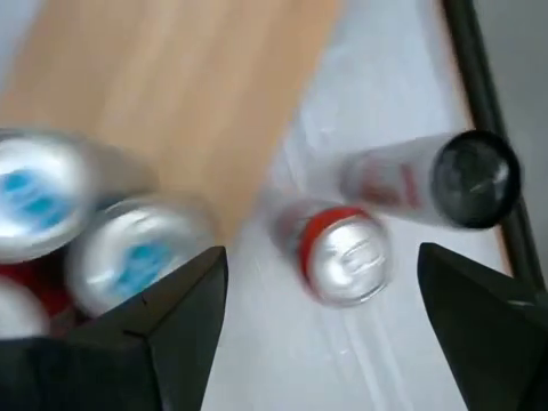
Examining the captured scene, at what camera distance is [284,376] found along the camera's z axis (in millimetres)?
354

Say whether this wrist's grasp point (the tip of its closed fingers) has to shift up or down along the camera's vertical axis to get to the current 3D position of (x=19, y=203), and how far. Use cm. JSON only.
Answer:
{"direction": "up", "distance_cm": 1.9}

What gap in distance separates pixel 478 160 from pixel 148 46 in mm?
234

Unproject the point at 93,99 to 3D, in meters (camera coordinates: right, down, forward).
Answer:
(-0.129, -0.076, 0.268)

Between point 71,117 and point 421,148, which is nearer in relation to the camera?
point 421,148

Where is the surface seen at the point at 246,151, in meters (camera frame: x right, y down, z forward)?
(-0.021, -0.042, 0.288)

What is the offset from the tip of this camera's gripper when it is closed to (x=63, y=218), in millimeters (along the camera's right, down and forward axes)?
(-97, -13, 38)

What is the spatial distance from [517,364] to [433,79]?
34.1 cm

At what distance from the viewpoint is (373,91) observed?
346 mm

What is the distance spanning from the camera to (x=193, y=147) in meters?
0.282

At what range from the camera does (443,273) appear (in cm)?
9.4

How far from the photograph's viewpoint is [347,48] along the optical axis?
340 millimetres

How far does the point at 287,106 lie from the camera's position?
289 millimetres

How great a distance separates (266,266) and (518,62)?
53.27 inches

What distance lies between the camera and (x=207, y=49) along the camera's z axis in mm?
278

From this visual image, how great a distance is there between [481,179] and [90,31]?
275mm

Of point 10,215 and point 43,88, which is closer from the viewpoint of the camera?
point 10,215

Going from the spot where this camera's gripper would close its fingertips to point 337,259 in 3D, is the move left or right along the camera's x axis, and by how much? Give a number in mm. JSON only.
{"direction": "right", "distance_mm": 24}

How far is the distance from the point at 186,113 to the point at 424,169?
0.174m

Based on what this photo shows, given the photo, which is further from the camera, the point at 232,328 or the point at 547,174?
the point at 547,174

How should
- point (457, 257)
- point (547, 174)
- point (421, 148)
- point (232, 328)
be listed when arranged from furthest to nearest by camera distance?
1. point (547, 174)
2. point (232, 328)
3. point (421, 148)
4. point (457, 257)

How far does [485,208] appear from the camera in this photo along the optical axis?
198 millimetres

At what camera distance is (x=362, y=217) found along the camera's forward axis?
0.229 m

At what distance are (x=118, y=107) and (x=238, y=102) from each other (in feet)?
0.285

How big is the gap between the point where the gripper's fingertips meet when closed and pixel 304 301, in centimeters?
25.4

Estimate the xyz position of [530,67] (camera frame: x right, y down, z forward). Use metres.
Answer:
(0.891, -0.478, 1.243)

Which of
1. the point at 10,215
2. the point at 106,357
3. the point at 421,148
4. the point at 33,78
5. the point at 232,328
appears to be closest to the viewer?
the point at 106,357
